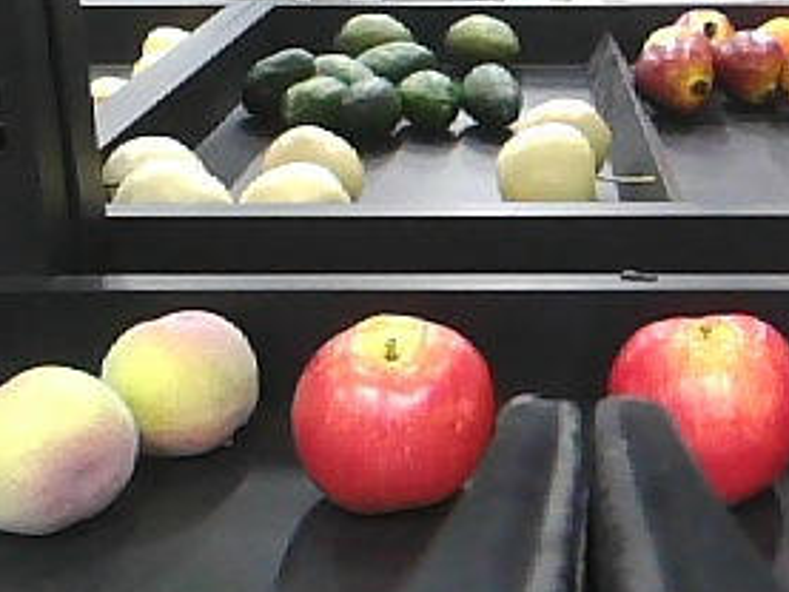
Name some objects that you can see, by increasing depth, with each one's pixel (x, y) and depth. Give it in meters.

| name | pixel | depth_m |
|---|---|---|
| red apple | [391, 414] | 0.660 |
| pale yellow fruit | [189, 382] | 0.726 |
| pale yellow fruit | [160, 180] | 0.953 |
| pale yellow fruit | [289, 183] | 0.961 |
| pale yellow fruit | [545, 160] | 1.030 |
| pale yellow fruit | [320, 146] | 1.052 |
| pale yellow fruit | [573, 112] | 1.119 |
| dark red apple | [676, 75] | 1.342 |
| dark red apple | [750, 64] | 1.377 |

